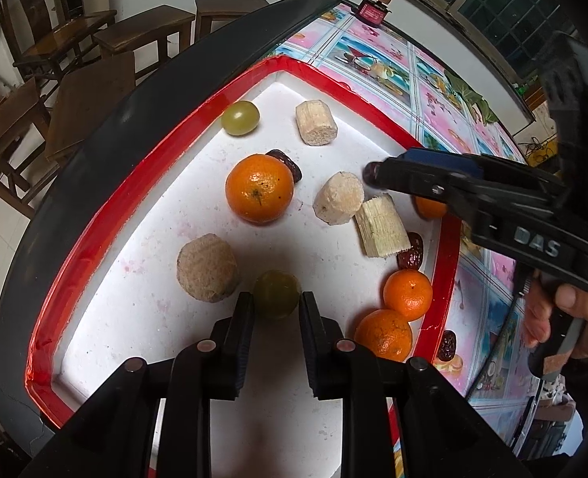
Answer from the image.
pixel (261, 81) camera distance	16.7 centimetres.
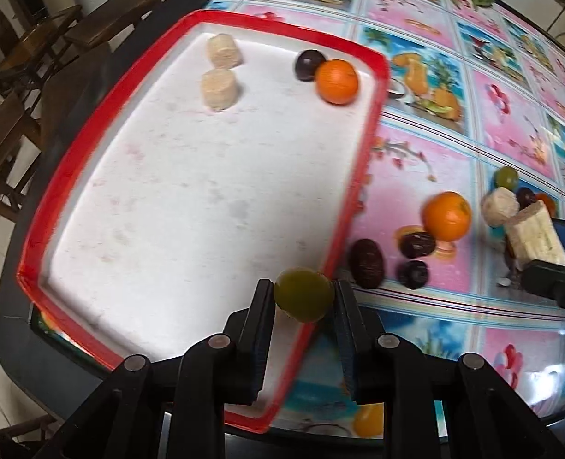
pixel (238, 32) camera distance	23.4 centimetres.
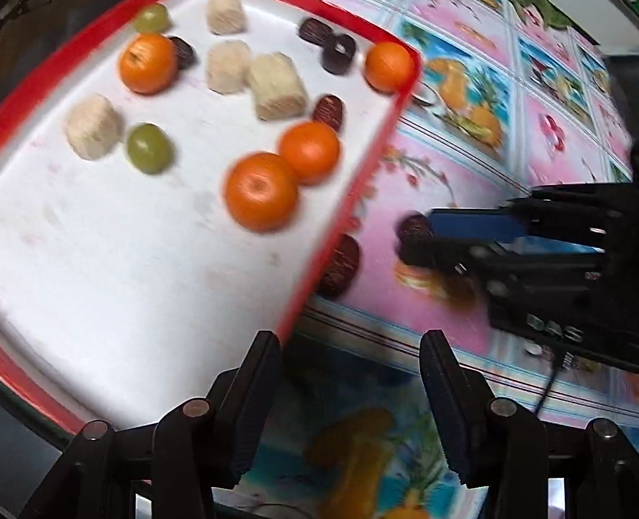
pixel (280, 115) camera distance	19.5 centimetres.
